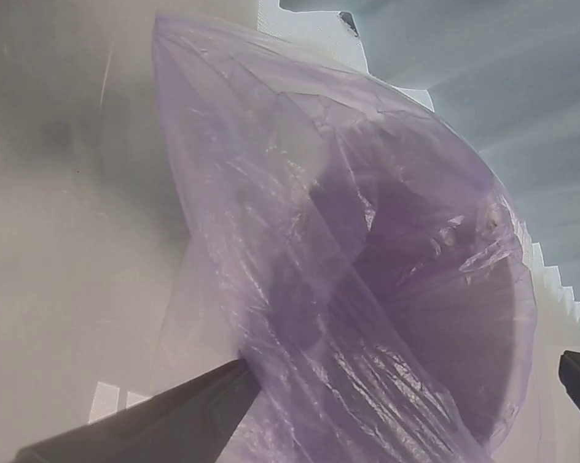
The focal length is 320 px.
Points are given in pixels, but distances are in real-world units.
how far away is the point at (x=466, y=15) from the point at (x=115, y=209)
~0.448 meters.

Between the point at (x=495, y=363) and the point at (x=416, y=59), how far is it?
~0.401 meters.

In the actual world, the point at (x=531, y=29) is how far from the point at (x=465, y=249)?
~0.358 meters.

